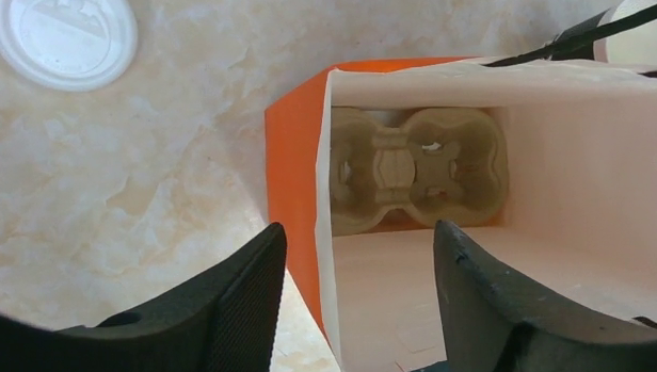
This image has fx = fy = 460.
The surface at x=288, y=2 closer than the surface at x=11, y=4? no
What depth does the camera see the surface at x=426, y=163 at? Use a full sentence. The z-distance from the camera to the surface at x=426, y=163 is 0.408 meters.
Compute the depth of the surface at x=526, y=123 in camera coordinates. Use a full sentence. By my estimate, the surface at x=526, y=123 is 0.381 meters from the camera.
